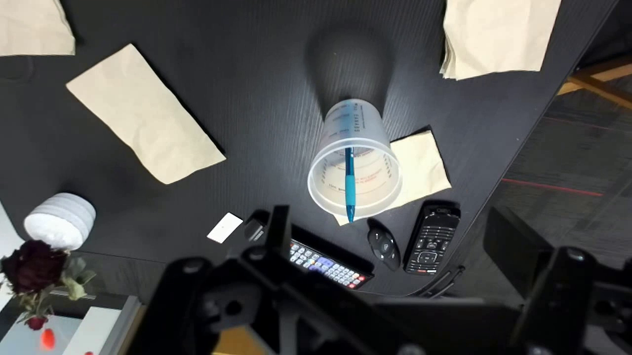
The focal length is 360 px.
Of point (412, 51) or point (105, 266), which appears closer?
point (412, 51)

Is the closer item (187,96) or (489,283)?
(187,96)

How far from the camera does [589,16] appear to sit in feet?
1.125

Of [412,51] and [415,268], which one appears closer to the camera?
[412,51]

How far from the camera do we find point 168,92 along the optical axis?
1.349 feet

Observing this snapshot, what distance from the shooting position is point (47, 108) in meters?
0.434

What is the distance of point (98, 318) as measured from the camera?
220.6cm

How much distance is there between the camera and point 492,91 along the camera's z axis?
39.6 centimetres

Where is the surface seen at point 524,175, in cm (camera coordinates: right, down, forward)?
(88.3, -1.4, 155.8)

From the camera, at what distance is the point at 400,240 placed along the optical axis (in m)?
0.556

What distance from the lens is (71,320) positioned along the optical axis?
2.342 m

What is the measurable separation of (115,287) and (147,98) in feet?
7.218

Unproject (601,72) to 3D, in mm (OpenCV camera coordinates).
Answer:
(932, -352, 1199)

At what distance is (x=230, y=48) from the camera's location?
14.89 inches

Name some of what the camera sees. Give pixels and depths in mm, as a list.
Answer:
- small black controller [384,245]: 534 mm
- pen [350,190]: 378 mm
- cup [337,123]: 365 mm

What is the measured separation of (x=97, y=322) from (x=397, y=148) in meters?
2.430

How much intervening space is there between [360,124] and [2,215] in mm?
581

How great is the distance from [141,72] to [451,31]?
0.326 meters
